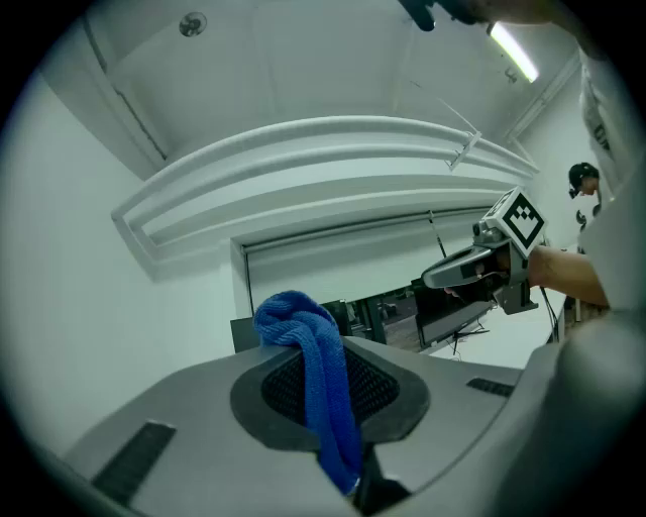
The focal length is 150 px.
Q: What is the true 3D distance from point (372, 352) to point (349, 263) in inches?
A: 45.1 in.
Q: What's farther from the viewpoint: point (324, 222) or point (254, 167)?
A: Point (324, 222).
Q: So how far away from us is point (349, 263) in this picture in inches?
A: 47.6 in.
